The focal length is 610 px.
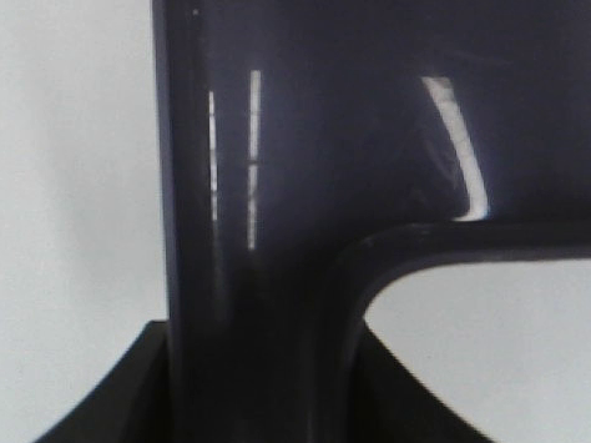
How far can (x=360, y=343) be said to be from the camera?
10.7cm

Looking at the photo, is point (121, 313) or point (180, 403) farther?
point (121, 313)

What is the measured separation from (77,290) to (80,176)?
0.111 ft

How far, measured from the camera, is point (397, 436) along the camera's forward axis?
0.081m

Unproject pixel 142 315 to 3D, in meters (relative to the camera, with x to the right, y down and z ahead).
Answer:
(-0.044, 0.027, 0.177)

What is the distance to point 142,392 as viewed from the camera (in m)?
0.089

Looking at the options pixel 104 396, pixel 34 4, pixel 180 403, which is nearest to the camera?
pixel 104 396

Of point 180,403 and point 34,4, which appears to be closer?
point 180,403

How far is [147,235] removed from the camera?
6.74 inches

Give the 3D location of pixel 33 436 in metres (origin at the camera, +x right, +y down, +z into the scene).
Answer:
(-0.081, 0.066, 0.189)

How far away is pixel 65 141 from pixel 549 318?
13.8cm

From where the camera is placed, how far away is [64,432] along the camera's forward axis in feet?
0.258

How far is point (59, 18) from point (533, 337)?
0.495 feet

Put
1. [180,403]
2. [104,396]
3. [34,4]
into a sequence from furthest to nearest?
[34,4] > [180,403] > [104,396]

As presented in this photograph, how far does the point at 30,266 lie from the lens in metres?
0.176

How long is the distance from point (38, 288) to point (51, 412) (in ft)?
0.129

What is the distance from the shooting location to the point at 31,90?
6.45 inches

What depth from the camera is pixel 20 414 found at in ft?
0.616

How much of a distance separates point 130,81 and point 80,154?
25mm

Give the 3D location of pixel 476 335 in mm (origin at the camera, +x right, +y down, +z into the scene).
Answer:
(48, 30, 170)

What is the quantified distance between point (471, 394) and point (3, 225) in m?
0.140

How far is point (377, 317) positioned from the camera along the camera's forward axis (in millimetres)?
172
